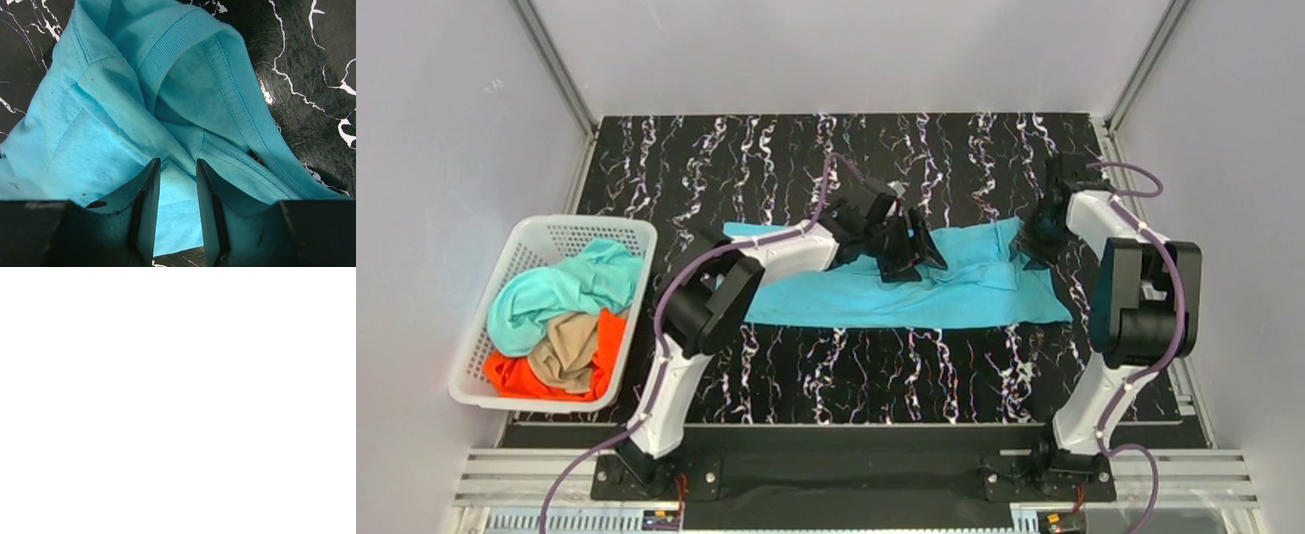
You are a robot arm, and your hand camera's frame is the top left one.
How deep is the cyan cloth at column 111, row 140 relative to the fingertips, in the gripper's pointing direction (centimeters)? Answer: 2.0 centimeters
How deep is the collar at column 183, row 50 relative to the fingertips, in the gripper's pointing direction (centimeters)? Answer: 2.7 centimeters
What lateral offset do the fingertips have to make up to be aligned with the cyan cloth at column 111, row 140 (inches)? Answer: Left: 1.9 inches
